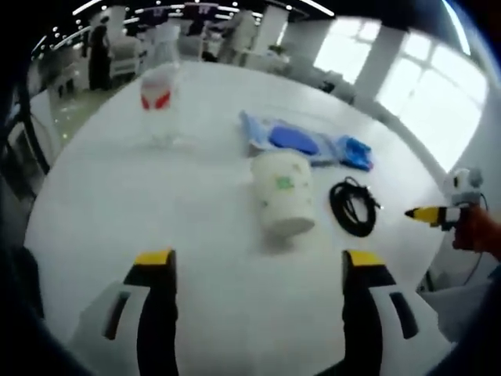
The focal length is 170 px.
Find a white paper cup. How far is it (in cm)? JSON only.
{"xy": [282, 171], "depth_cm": 16.8}
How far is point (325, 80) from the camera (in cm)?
221.4
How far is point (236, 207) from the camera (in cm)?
19.0
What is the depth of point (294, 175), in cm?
16.7
